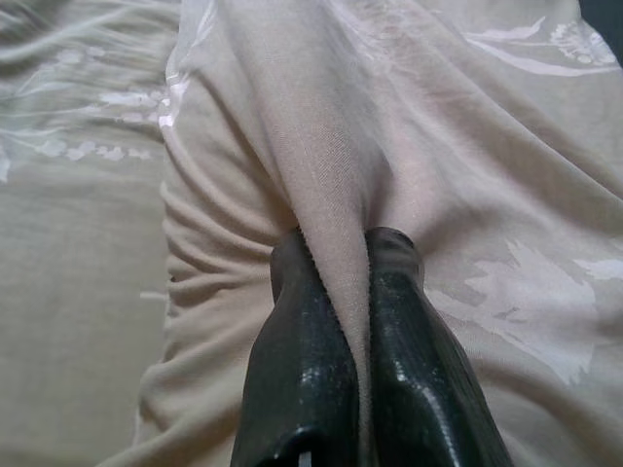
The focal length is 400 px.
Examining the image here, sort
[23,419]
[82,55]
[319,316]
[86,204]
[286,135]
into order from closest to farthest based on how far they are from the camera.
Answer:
[319,316] → [286,135] → [23,419] → [86,204] → [82,55]

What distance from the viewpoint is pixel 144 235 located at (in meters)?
0.218

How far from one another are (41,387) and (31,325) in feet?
0.097

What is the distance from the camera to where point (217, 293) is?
0.154 metres

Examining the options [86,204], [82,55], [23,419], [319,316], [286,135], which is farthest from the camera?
[82,55]

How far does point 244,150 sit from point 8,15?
0.896 feet

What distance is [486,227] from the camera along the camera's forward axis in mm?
119

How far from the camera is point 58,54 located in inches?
10.62

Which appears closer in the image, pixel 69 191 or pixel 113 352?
pixel 113 352

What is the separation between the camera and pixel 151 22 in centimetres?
32.0

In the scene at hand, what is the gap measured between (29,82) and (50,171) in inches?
2.96

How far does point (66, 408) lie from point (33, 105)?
0.188m

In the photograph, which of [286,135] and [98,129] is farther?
[98,129]

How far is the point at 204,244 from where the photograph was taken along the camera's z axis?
160 millimetres

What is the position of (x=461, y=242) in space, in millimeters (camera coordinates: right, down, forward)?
(44, 2, 116)

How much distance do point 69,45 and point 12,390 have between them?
23.9 centimetres

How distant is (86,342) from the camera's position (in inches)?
7.06

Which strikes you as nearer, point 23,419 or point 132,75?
point 23,419

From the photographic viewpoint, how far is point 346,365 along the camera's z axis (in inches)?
2.24

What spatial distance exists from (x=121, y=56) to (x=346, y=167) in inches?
11.25

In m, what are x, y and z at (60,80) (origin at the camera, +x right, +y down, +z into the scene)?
(-0.170, -0.106, 0.260)

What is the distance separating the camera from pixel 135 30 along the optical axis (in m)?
0.309

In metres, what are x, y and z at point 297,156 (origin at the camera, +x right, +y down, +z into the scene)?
(-0.003, -0.016, 0.079)
